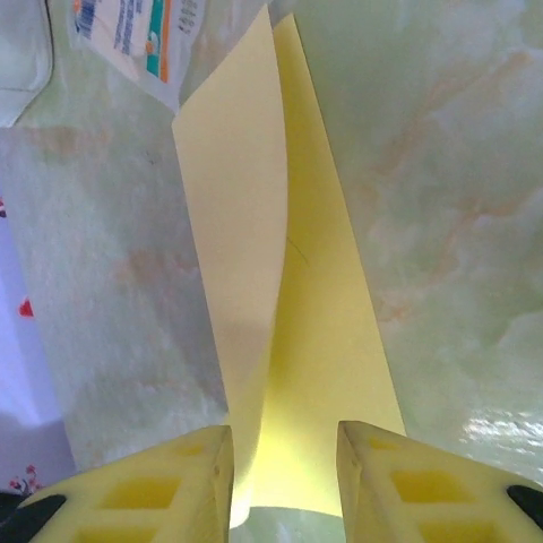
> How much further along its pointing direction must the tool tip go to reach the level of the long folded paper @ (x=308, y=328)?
approx. 0.087m
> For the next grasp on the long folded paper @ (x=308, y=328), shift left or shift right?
right
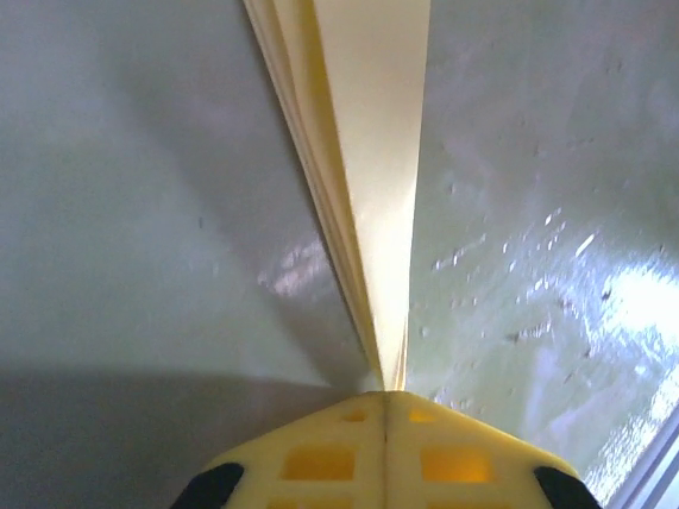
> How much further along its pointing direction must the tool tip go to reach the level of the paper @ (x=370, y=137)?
approx. 0.014m
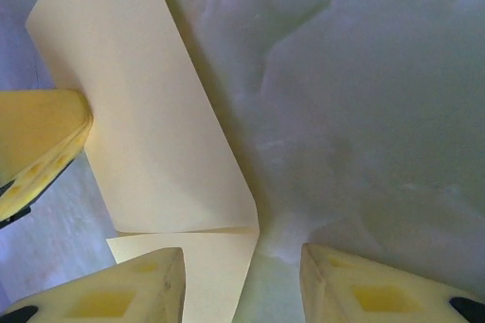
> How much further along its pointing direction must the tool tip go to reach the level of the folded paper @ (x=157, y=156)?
approx. 0.041m
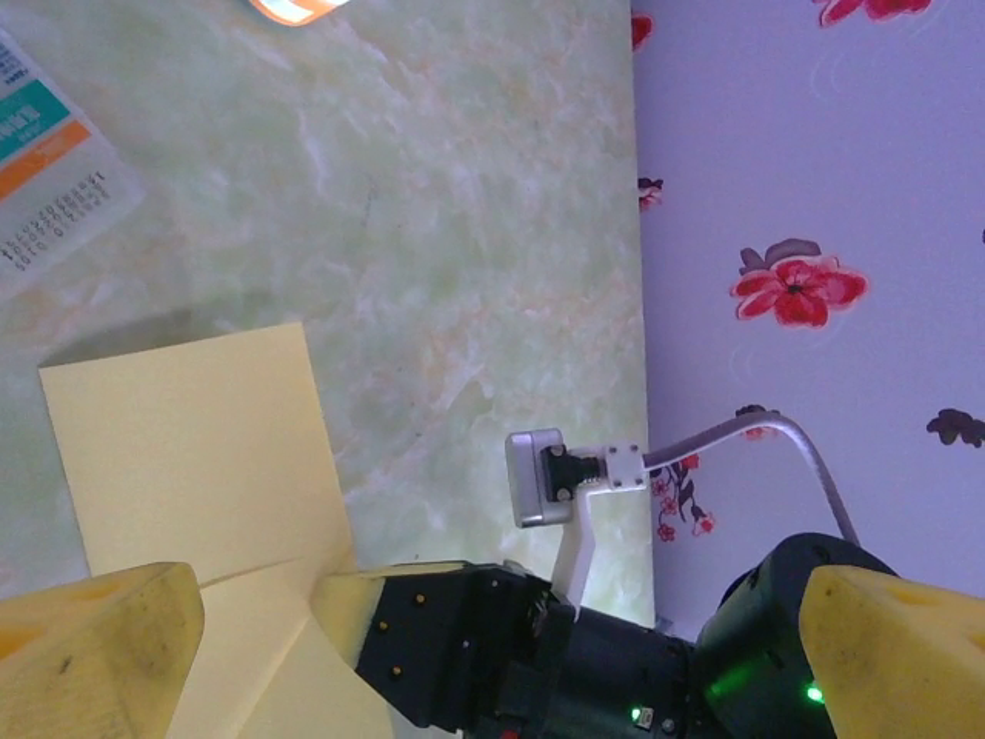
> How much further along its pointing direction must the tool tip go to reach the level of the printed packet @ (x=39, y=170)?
approx. 0.141m
